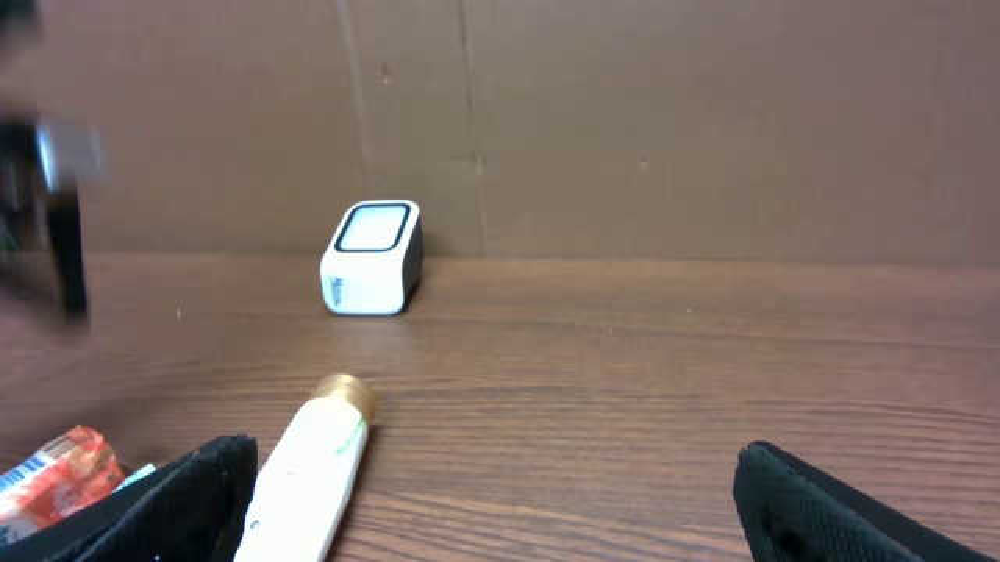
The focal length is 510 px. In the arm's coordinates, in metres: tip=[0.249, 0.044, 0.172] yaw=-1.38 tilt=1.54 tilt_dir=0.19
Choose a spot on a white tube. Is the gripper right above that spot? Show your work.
White tube: at (307, 475)
Spot straight below the gripper: below the picture
Error right in the picture ≈ -0.122 m
Error up in the picture ≈ 0.144 m
Picture right, in the arm's axes = (cos(yaw), sin(yaw)) = (cos(-1.38), sin(-1.38)) = (0.190, -0.982)
Picture up, in the arm's axes = (-sin(yaw), cos(yaw)) = (0.982, 0.190)
Move = error right × picture right + error up × picture up = -0.122 × (0.190, -0.982) + 0.144 × (0.982, 0.190) = (0.118, 0.147) m
Goal = tip + move = (0.249, 0.044) + (0.118, 0.147) = (0.367, 0.191) m
Length of the move = √(0.118² + 0.147²) = 0.189 m
Lined up (within 0.02 m)? 0.189 ≥ 0.02, so no
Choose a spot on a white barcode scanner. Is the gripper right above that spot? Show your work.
White barcode scanner: at (372, 258)
Spot straight below the gripper: below the picture
Error right in the picture ≈ -0.138 m
Error up in the picture ≈ 0.409 m
Picture right, in the arm's axes = (cos(yaw), sin(yaw)) = (cos(-1.38), sin(-1.38)) = (0.190, -0.982)
Picture up, in the arm's axes = (-sin(yaw), cos(yaw)) = (0.982, 0.190)
Move = error right × picture right + error up × picture up = -0.138 × (0.190, -0.982) + 0.409 × (0.982, 0.190) = (0.375, 0.213) m
Goal = tip + move = (0.249, 0.044) + (0.375, 0.213) = (0.624, 0.257) m
Length of the move = √(0.375² + 0.213²) = 0.431 m
Lined up (within 0.02 m)? 0.431 ≥ 0.02, so no
